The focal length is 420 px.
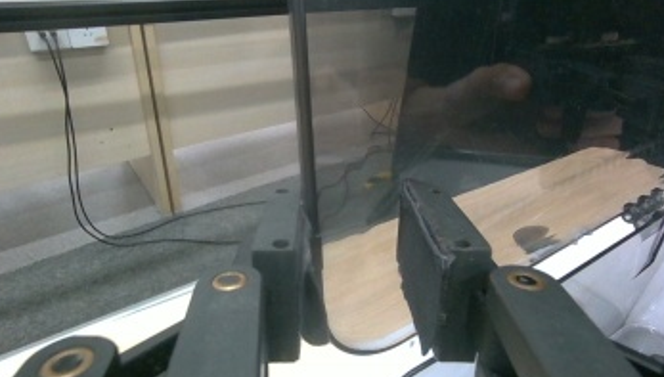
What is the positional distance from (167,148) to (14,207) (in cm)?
60.6

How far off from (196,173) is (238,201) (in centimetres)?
26.4

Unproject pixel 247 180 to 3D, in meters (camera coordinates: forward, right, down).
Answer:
(1.629, -0.333, -0.030)

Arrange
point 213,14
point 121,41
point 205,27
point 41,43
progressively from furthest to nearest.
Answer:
point 205,27 > point 121,41 > point 41,43 > point 213,14

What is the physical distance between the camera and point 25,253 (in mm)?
1205

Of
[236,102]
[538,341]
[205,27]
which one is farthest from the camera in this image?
[236,102]

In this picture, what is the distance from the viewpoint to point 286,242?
83mm

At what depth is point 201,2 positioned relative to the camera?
788 millimetres

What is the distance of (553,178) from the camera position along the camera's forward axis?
0.188 m

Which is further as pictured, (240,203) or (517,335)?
(240,203)

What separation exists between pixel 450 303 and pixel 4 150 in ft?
4.120

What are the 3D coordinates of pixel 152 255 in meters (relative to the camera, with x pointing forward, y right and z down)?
(1.231, -0.544, 0.203)

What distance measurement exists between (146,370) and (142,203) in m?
1.517

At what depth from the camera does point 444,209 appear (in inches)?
3.75

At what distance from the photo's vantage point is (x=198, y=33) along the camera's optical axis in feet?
3.839

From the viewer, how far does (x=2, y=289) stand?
1.085m

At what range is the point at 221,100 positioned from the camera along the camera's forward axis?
4.312 feet

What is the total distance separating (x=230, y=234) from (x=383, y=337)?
127.2 centimetres

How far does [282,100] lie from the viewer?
1444mm

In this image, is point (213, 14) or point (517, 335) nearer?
point (517, 335)

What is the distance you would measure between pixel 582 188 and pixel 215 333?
0.193 metres

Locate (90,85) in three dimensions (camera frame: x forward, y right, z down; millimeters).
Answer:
(1048, -626, -268)

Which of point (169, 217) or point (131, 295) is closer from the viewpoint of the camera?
point (131, 295)
